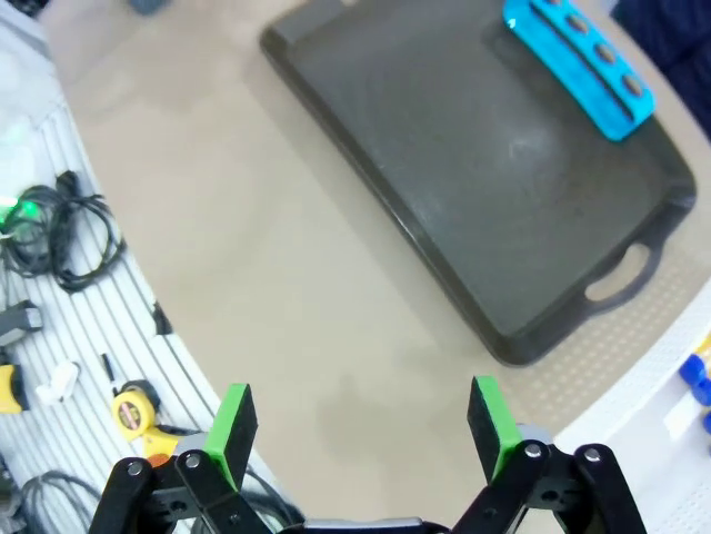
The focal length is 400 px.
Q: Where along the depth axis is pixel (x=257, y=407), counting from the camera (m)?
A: That's 0.340 meters.
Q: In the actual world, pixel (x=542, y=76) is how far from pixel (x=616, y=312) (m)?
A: I get 0.239 meters.
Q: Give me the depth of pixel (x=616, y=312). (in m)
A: The depth is 0.319 meters.
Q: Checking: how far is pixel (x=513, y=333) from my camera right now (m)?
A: Roughly 0.323 meters.
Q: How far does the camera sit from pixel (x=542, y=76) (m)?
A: 0.338 meters.
